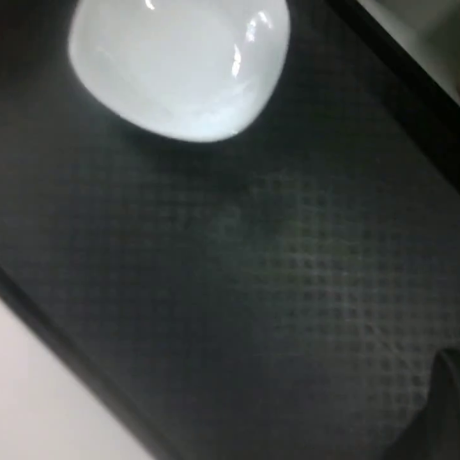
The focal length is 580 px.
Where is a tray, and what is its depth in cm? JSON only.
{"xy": [248, 275], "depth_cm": 37.3}
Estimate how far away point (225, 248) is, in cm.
37.5
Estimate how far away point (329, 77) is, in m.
0.405
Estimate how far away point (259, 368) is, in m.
0.364
